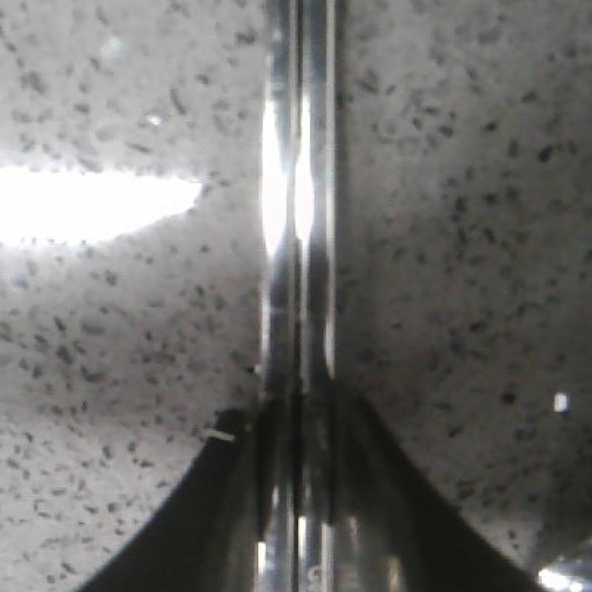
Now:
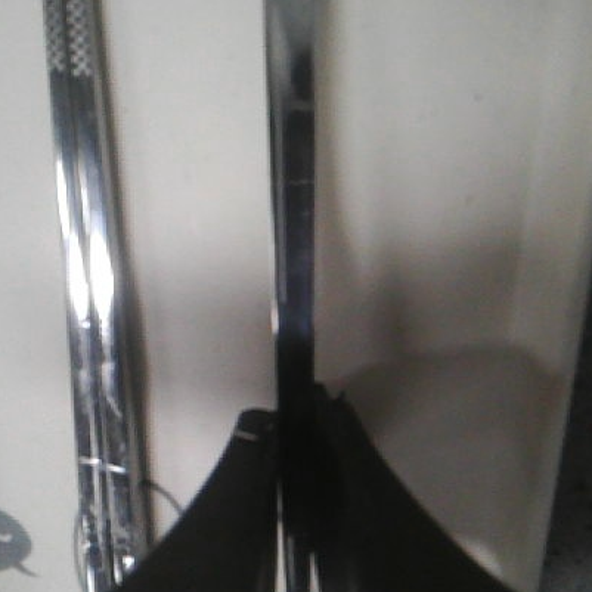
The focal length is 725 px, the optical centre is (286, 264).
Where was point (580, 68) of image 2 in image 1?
out of view
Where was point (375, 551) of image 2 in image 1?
on the gripper
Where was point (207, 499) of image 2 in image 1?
on the gripper
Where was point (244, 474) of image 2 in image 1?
on the gripper
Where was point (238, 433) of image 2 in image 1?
on the gripper
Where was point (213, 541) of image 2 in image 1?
on the gripper
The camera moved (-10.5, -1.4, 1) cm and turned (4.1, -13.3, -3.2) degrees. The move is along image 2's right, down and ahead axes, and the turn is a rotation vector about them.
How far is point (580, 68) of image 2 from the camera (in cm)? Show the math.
Match in image 1: out of view, so can't triangulate
Depth by eye ≈ 10.7 cm
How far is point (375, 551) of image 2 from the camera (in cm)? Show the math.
Match in image 1: it moves with the camera, so can't triangulate
Depth by eye ≈ 7.4 cm
